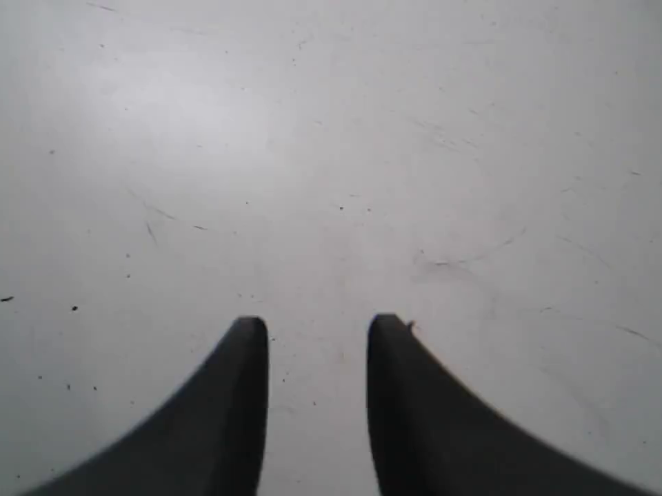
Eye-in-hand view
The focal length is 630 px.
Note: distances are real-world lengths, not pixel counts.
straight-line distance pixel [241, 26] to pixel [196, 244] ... 10 centimeters
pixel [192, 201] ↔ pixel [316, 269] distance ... 6 centimeters
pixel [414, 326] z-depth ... 26 centimeters
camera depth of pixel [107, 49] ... 25 centimeters
